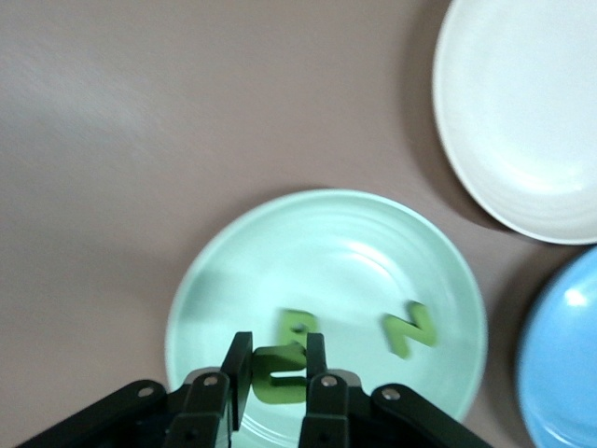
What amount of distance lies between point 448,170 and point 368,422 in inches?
7.36

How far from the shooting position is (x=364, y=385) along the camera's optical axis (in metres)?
0.249

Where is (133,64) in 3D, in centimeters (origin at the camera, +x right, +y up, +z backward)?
(-10.2, 9.9, -21.8)

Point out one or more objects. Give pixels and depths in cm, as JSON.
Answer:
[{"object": "green letter", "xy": [278, 385], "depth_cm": 14.1}]

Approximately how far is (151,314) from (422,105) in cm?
22.5

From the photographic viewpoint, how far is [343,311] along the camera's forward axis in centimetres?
24.2

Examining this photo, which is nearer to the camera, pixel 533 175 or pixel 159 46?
pixel 159 46

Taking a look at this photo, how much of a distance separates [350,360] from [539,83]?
22.6cm

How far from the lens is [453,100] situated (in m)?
0.225

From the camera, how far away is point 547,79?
9.44 inches

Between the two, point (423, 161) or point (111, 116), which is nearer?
point (111, 116)

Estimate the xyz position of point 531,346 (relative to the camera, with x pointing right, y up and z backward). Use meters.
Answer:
(0.160, -0.082, -0.249)

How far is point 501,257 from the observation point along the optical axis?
0.840 ft

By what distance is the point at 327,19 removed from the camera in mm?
227

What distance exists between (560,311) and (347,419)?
0.772ft

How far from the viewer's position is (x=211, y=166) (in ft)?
0.753

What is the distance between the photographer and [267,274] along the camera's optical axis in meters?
0.232
